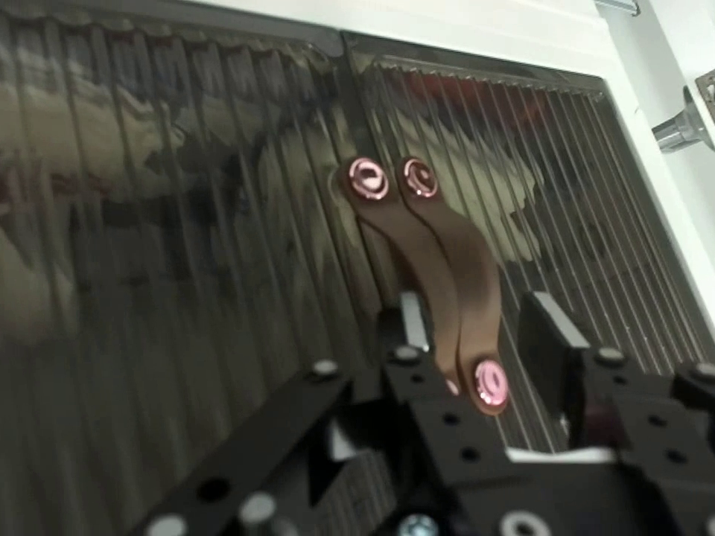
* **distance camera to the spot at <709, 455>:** 88mm
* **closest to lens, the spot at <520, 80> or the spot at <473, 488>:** the spot at <473, 488>
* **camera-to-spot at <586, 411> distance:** 117mm
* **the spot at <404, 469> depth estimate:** 120mm
